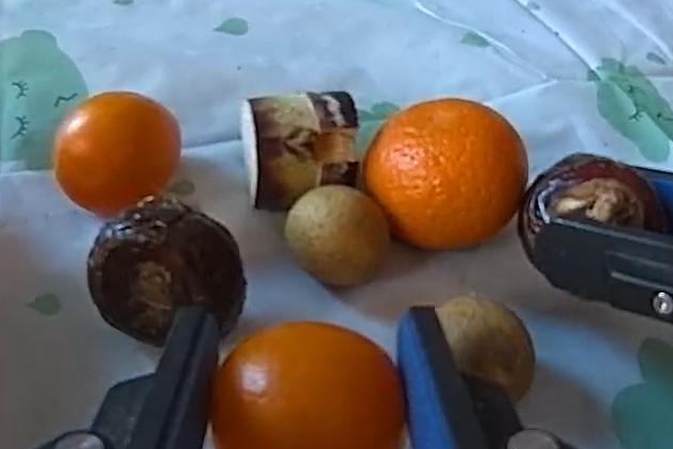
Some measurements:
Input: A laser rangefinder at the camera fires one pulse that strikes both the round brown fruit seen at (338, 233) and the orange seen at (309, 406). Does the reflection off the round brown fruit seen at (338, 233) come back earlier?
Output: no
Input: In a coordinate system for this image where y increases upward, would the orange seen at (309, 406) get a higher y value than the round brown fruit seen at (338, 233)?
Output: no
